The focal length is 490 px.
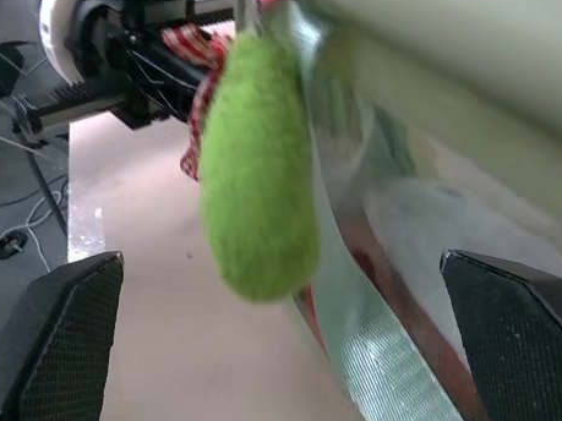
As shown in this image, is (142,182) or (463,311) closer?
(463,311)

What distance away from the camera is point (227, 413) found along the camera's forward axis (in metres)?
0.187

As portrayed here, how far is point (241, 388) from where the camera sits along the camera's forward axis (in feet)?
0.631

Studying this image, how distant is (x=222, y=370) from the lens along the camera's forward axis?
200 millimetres

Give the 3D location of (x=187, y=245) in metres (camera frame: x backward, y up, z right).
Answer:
(-0.253, -0.019, -0.049)

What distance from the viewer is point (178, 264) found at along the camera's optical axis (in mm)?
245

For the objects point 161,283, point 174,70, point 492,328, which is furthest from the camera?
point 161,283

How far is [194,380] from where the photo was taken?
201mm

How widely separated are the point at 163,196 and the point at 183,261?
54 mm

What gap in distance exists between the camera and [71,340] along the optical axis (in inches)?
2.71

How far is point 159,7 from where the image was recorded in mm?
181

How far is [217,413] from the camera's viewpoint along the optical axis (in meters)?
0.188

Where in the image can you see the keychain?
[260,174]

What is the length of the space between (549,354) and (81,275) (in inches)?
2.86

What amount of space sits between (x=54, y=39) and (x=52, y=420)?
0.550ft

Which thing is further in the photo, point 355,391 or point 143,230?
point 143,230

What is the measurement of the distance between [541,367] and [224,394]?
143 mm

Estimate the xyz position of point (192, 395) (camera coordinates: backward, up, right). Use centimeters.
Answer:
(-19.6, -7.7, -3.6)
